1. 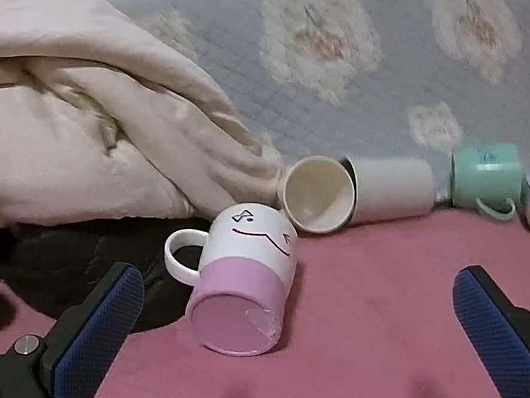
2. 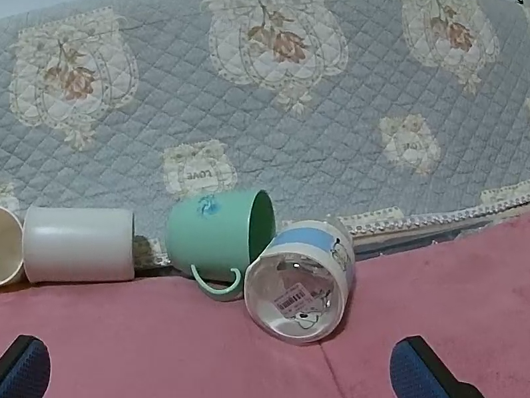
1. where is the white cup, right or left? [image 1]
right
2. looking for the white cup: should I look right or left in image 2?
left
